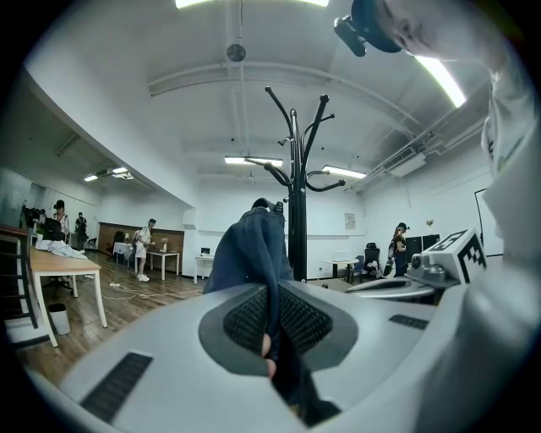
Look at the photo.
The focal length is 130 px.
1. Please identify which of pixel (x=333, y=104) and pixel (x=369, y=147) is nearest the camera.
pixel (x=333, y=104)
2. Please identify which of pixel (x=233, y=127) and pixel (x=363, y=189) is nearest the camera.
pixel (x=233, y=127)
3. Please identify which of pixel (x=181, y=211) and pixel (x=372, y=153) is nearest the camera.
pixel (x=372, y=153)
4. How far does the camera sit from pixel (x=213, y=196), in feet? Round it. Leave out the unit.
12
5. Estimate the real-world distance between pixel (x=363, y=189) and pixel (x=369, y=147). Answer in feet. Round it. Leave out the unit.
6
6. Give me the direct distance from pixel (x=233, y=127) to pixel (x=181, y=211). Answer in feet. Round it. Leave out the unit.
9
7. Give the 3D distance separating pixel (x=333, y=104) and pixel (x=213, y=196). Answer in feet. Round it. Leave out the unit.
12
